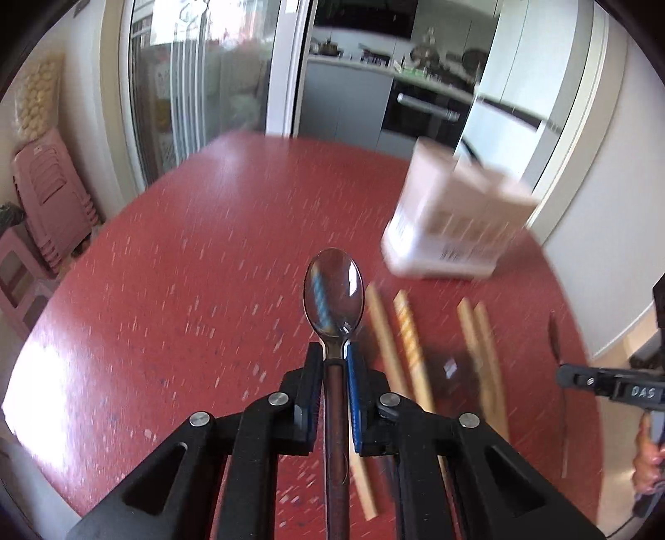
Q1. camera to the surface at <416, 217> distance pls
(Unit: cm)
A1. The surface at <416, 217> sits about 23 cm away.

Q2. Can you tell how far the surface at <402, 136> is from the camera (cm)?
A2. Roughly 166 cm.

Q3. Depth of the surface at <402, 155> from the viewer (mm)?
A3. About 1769 mm.

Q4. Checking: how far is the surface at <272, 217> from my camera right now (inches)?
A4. Roughly 12 in.

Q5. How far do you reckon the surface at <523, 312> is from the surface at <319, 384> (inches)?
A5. The distance is about 13 in.

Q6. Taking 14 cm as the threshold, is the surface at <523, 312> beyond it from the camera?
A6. yes

